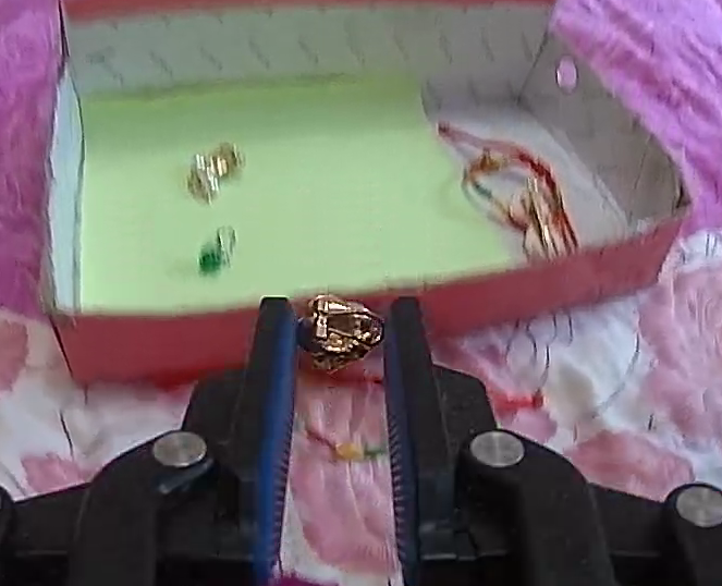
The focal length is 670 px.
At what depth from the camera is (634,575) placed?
0.070 meters

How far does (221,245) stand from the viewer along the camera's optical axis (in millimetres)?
295

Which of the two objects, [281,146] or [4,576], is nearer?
[4,576]

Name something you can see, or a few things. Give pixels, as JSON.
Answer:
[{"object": "thin red cord", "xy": [511, 402]}]

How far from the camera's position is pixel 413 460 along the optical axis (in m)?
0.084

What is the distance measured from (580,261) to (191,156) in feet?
0.646

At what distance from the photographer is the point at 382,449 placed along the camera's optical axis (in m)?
0.243

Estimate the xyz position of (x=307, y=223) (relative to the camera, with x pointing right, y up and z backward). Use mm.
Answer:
(-25, 32, -311)

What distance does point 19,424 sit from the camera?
219mm

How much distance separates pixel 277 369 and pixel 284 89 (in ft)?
0.917

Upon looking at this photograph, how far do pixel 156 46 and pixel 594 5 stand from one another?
39.5 centimetres

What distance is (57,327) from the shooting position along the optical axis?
0.697ft

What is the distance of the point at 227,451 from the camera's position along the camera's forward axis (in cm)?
8.2

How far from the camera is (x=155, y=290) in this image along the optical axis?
0.904 ft

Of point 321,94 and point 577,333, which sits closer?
point 577,333

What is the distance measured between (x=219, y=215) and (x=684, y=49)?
0.408 m

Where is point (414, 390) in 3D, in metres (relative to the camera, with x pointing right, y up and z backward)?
(0.008, -0.014, -0.096)

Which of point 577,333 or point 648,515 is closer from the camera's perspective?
point 648,515
